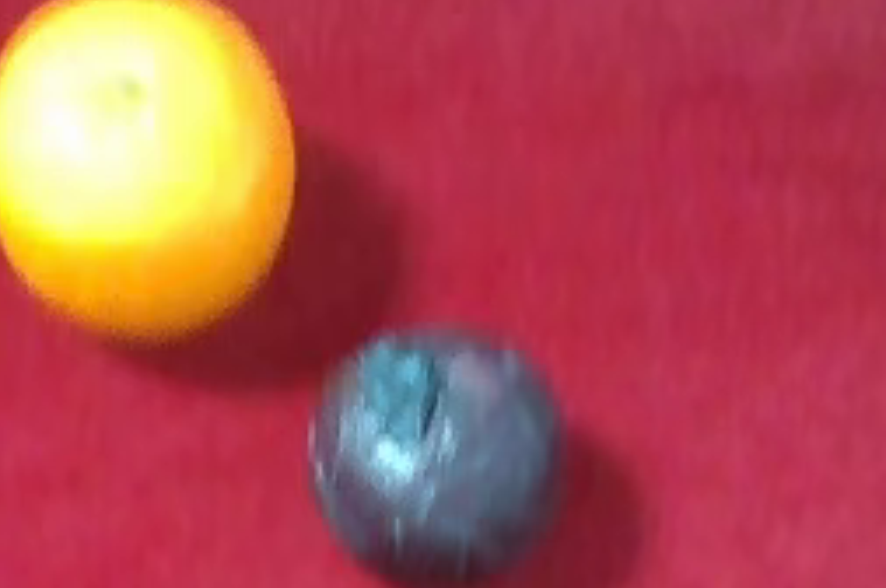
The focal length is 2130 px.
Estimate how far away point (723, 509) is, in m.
0.51
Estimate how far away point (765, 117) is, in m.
0.55
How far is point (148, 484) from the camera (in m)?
0.52
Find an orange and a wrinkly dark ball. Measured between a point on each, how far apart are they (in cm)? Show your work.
Orange: at (138, 141), depth ≈ 46.8 cm
Wrinkly dark ball: at (432, 428), depth ≈ 46.3 cm
Difference across the image ≈ 9.0 cm
Depth difference = 46.8 - 46.3 = 0.5 cm
Total distance = sqrt(difference across the image^2 + depth difference^2) = sqrt(9.0^2 + 0.5^2) = 9.0 cm
